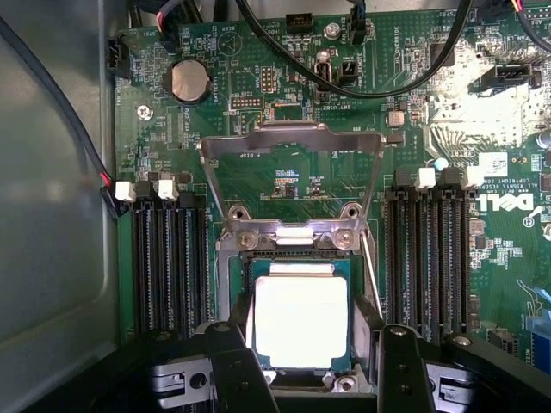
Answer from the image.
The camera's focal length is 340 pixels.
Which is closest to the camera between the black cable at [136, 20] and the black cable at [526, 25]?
black cable at [526, 25]
